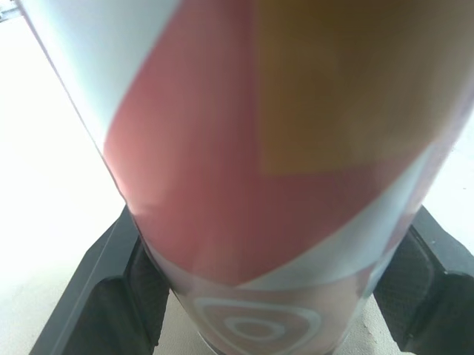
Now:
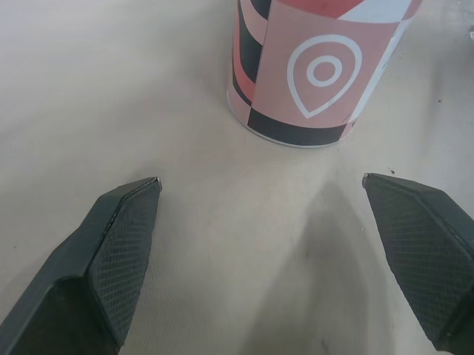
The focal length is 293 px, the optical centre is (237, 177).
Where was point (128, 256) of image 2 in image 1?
on the gripper
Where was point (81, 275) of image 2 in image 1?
on the gripper
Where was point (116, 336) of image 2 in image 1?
on the gripper
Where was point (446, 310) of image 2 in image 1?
on the gripper
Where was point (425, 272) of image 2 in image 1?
on the gripper
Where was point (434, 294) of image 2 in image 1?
on the gripper
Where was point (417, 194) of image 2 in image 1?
on the gripper
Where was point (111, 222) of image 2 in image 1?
on the gripper
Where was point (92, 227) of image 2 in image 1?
on the gripper
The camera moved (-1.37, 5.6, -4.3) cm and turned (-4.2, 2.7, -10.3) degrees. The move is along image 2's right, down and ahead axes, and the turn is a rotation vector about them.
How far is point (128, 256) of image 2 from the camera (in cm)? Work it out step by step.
Same point in image 1: it moves with the camera, so can't triangulate
Depth by eye ≈ 7.3 cm
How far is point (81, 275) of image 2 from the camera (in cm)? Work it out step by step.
Same point in image 1: it moves with the camera, so can't triangulate
Depth by eye ≈ 5.4 cm
